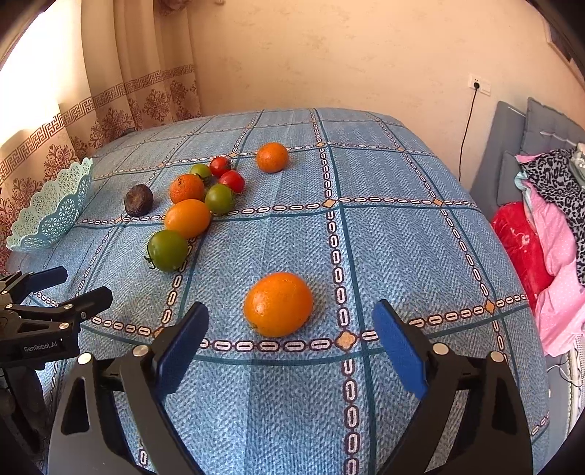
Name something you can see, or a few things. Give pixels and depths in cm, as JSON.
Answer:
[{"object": "blue patterned cloth", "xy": [402, 249], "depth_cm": 16.4}]

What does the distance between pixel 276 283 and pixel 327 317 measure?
42 millimetres

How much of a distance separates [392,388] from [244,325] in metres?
0.10

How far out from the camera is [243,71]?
2.819 ft

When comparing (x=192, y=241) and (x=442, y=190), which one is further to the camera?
(x=442, y=190)

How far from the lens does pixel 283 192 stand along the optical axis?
229 mm

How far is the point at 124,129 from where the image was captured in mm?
536

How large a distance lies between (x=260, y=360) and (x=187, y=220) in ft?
0.41

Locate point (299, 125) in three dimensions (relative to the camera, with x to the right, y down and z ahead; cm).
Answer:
(1.7, -20.8, 36.9)

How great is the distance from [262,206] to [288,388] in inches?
6.41

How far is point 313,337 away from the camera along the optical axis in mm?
129

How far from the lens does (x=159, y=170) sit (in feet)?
0.97

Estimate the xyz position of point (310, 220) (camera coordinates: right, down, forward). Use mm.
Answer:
(18, -19, 199)

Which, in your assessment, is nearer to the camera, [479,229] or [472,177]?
[479,229]

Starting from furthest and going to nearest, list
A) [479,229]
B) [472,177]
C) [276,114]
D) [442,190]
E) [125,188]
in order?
[472,177], [276,114], [125,188], [442,190], [479,229]

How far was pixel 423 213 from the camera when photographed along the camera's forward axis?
0.20m

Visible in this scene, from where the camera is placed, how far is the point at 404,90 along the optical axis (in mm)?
832

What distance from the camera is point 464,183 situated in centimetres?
112.5
